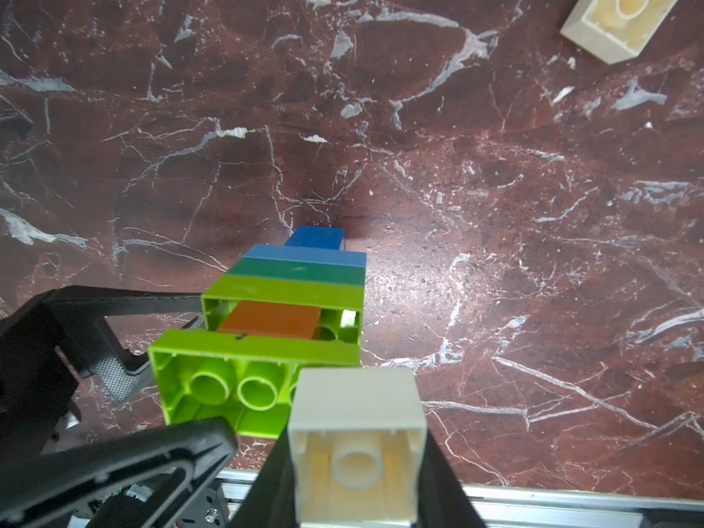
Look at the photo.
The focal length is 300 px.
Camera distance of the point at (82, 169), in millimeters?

It's 212 mm away.

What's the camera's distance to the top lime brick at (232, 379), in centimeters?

Depth: 9.9 cm.

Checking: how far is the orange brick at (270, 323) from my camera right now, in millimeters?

Somewhere near 105 mm.

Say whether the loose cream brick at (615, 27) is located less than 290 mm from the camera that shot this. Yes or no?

yes

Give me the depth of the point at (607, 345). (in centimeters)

The depth is 21.6 cm.

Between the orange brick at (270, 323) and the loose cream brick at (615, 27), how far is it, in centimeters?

They're about 19.5 cm apart.

